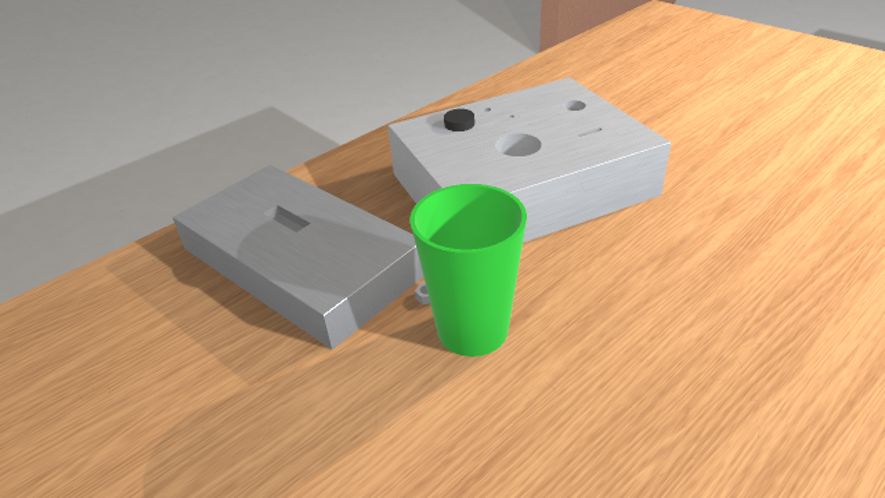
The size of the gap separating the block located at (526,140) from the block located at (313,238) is 0.031 m.
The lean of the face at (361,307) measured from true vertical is 0 degrees.
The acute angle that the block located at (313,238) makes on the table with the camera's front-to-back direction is 47 degrees.
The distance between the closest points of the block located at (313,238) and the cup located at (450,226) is 0.040 m.
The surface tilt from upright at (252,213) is 90 degrees.
